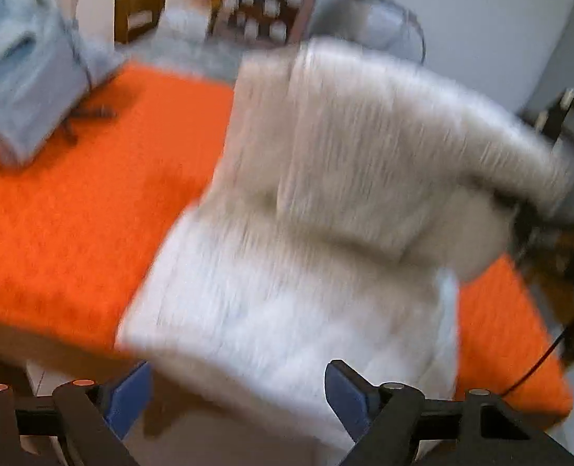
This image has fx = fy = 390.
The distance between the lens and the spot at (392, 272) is 36 cm.
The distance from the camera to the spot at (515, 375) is 39 cm.
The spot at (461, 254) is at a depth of 32 cm.
